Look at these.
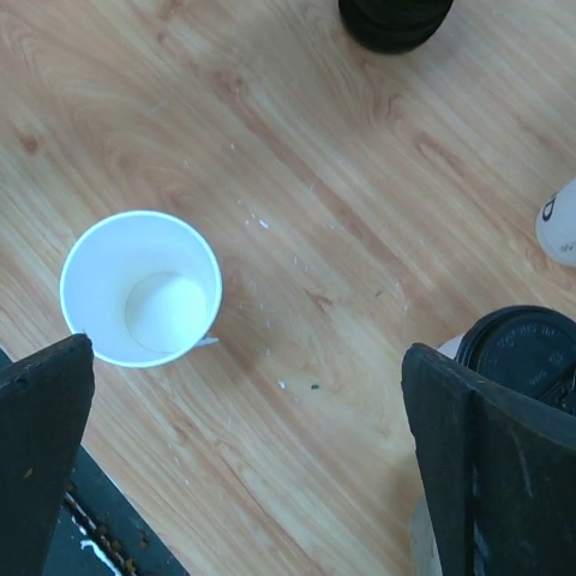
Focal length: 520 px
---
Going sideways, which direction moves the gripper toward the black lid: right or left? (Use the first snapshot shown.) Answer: right
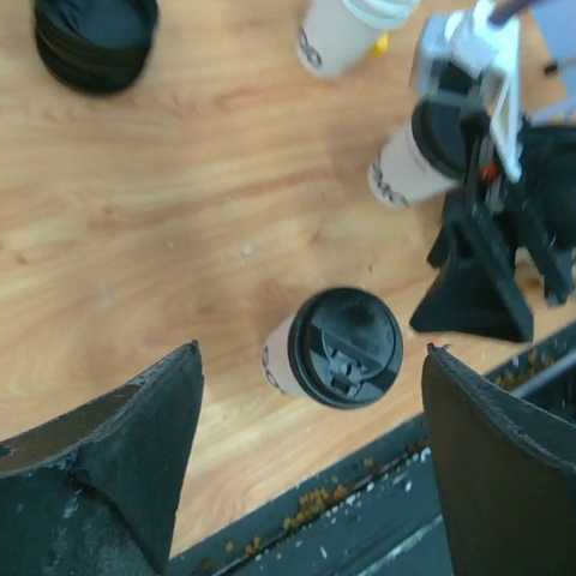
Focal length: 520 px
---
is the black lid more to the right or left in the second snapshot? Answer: left
